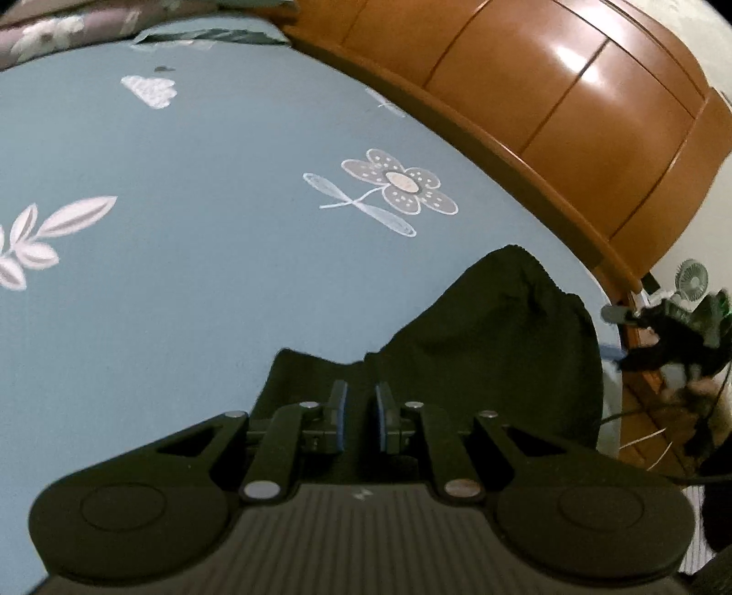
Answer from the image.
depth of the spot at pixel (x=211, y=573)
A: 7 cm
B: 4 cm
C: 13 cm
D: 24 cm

B: 4 cm

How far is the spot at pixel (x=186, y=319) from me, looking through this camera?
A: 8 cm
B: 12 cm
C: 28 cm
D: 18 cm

D: 18 cm

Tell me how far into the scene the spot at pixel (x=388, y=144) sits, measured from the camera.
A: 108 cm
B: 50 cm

B: 50 cm

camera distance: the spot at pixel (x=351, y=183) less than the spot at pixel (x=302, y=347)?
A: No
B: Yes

A: No

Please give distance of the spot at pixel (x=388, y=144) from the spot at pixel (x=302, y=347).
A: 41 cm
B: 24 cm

A: 41 cm

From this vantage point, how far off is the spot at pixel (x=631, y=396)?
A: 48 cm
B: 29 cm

A: 48 cm

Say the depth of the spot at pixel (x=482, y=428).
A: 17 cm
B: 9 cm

B: 9 cm

